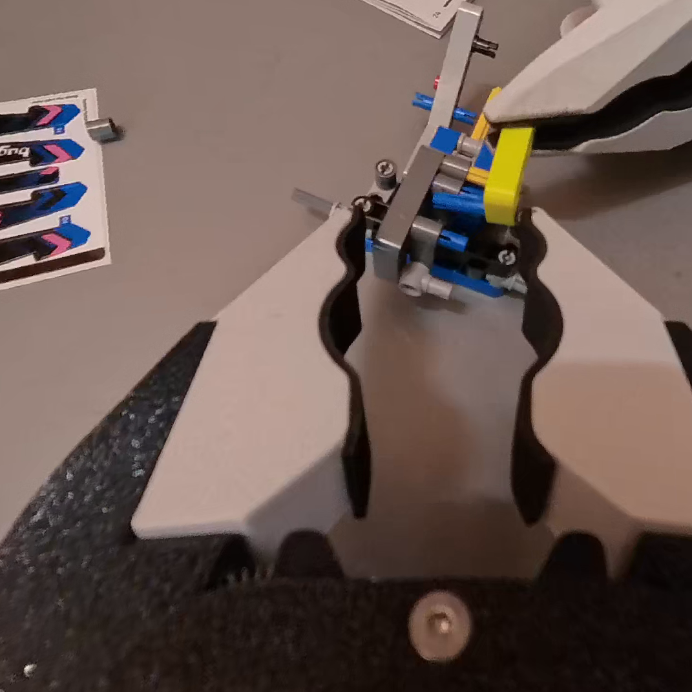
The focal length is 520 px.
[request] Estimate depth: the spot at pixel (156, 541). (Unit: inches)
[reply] 2.8 in.
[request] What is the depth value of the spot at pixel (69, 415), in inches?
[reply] 7.0 in.
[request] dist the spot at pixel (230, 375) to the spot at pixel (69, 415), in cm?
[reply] 10.9 cm.
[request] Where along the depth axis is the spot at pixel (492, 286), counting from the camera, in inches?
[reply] 6.6 in.
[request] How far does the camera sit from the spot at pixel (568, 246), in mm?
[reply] 105 mm.
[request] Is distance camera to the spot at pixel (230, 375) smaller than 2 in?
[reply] No.
